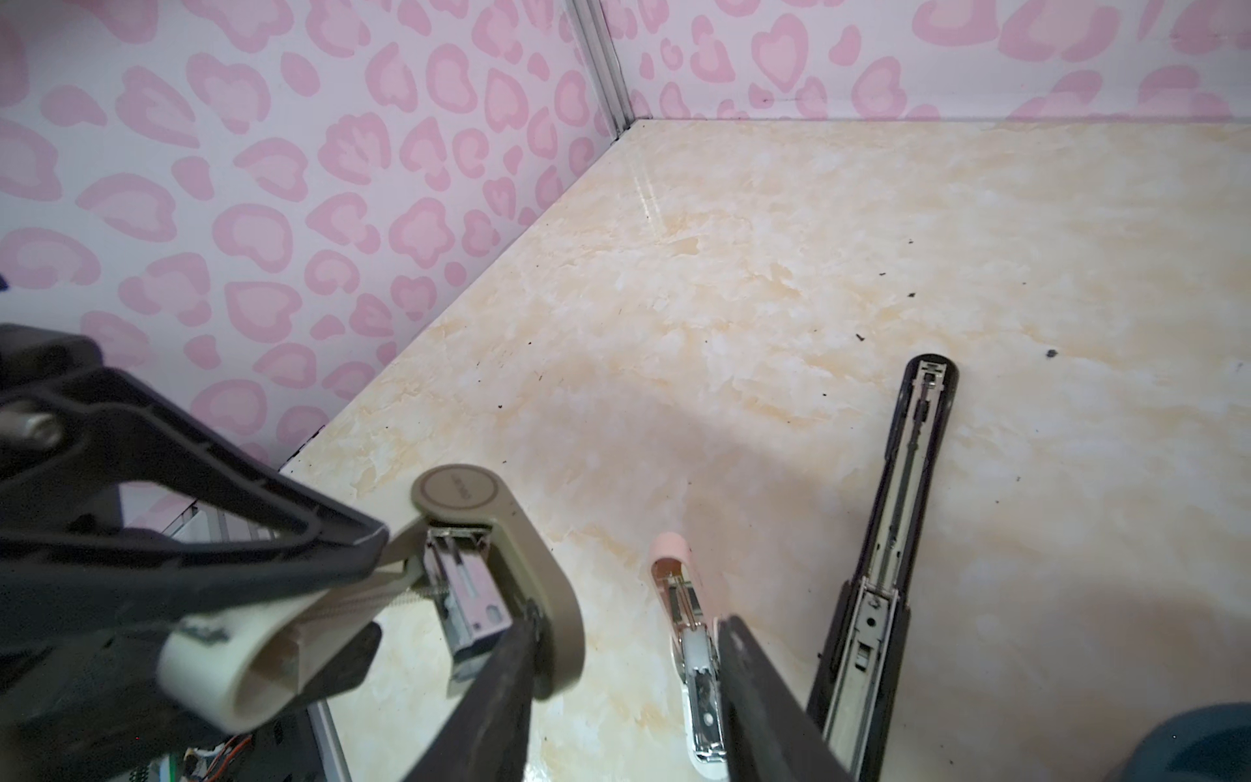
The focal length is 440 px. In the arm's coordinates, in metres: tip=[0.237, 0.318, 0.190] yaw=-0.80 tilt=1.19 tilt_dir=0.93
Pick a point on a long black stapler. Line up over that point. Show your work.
Long black stapler: pixel (900, 541)
Where the gripper would land: (752, 720)
Gap right in the picture ≈ 0.092 m
Gap up in the picture ≈ 0.066 m
Picture right, in the arm's axes = (cos(yaw), sin(yaw)) = (cos(-0.80), sin(-0.80)) = (0.697, -0.717)
Picture up, in the arm's axes = (-sin(yaw), cos(yaw)) = (0.717, 0.697)
Move = gap right × picture right + gap up × picture up = 0.092 × (0.697, -0.717) + 0.066 × (0.717, 0.697) = (0.111, -0.020) m
Goal = tip + move = (0.237, 0.318) + (0.111, -0.020) = (0.348, 0.298) m
Length of the move = √(0.111² + (-0.020)²) = 0.113 m
Already lined up (within 0.02 m)? 0.113 ≥ 0.02, so no
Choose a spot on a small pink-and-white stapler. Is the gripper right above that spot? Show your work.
Small pink-and-white stapler: pixel (683, 610)
Where the gripper would land: (752, 720)
Gap right in the picture ≈ -0.023 m
Gap up in the picture ≈ 0.044 m
Picture right, in the arm's axes = (cos(yaw), sin(yaw)) = (cos(-0.80), sin(-0.80)) = (0.697, -0.717)
Picture up, in the arm's axes = (-sin(yaw), cos(yaw)) = (0.717, 0.697)
Move = gap right × picture right + gap up × picture up = -0.023 × (0.697, -0.717) + 0.044 × (0.717, 0.697) = (0.016, 0.047) m
Goal = tip + move = (0.237, 0.318) + (0.016, 0.047) = (0.253, 0.365) m
Length of the move = √(0.016² + 0.047²) = 0.050 m
Lined up (within 0.02 m)? 0.050 ≥ 0.02, so no
